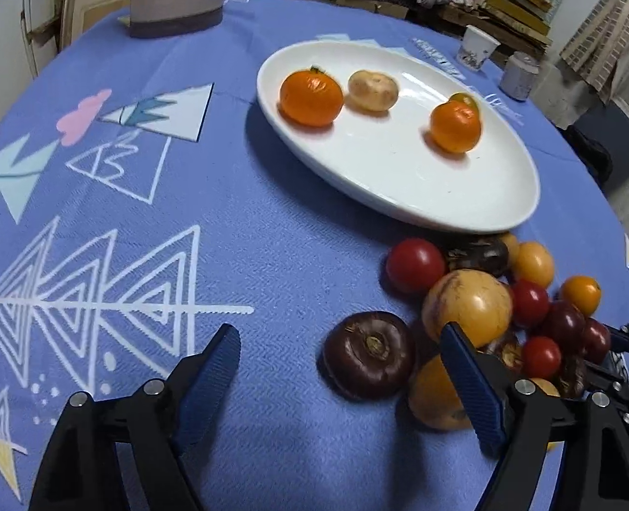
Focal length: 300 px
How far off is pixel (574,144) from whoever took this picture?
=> Approximately 77.2 cm
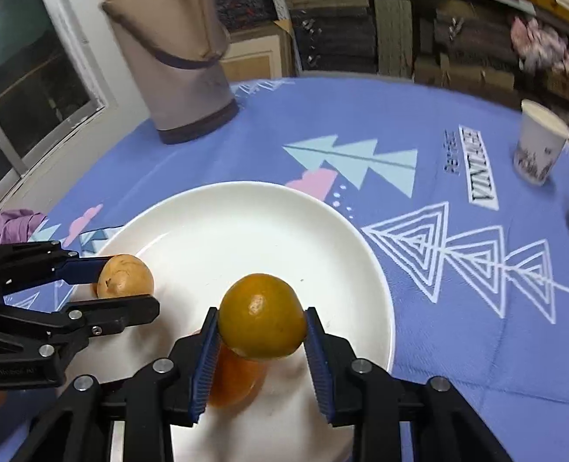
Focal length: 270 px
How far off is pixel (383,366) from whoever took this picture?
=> Approximately 11.6 cm
